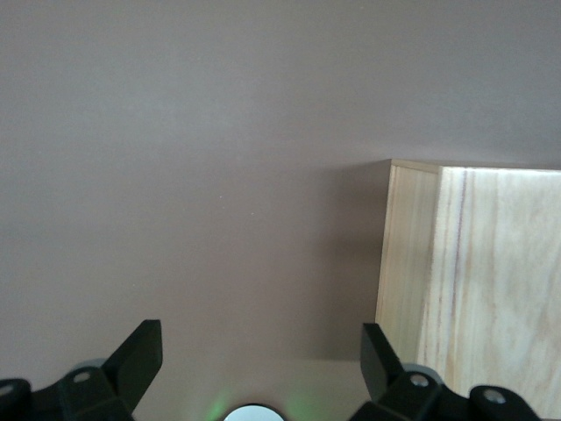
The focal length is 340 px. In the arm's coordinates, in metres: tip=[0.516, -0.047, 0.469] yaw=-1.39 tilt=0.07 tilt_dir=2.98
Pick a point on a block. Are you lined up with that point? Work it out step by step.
Block: at (468, 309)
Going straight down, the gripper lands at: (284, 207)
Error right in the picture ≈ 0.242 m
Error up in the picture ≈ -0.108 m
Picture right, in the arm's axes = (cos(yaw), sin(yaw)) = (cos(-1.39), sin(-1.39)) = (0.180, -0.984)
Picture up, in the arm's axes = (-sin(yaw), cos(yaw)) = (0.984, 0.180)
Move = error right × picture right + error up × picture up = 0.242 × (0.180, -0.984) + (-0.108) × (0.984, 0.180) = (-0.063, -0.258) m
Target = tip + move = (0.516, -0.047) + (-0.063, -0.258) = (0.453, -0.305) m
Length of the move = √((-0.063)² + (-0.258)²) = 0.266 m
Lined up (within 0.02 m)? 0.266 ≥ 0.02, so no
